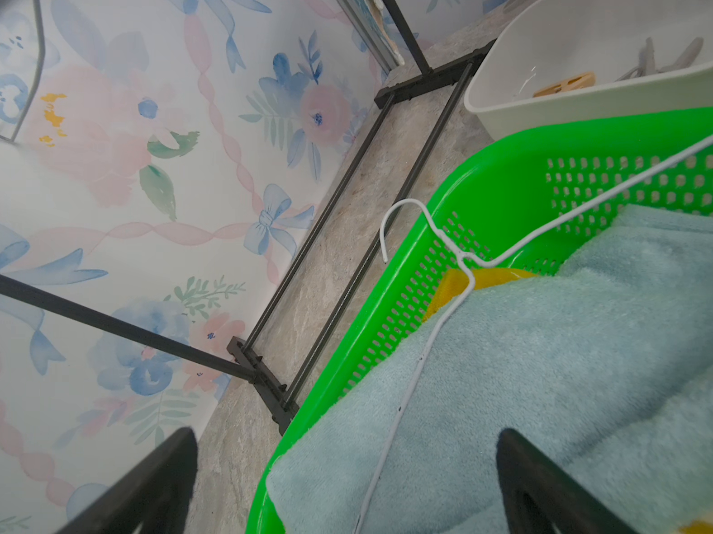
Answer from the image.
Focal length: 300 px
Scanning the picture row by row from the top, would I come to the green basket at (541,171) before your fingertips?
yes
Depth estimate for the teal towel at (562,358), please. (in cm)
15.3cm
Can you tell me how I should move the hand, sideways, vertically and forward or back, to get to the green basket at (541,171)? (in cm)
right 14.3cm, then up 4.5cm, then forward 17.3cm
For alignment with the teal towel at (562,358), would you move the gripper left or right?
right
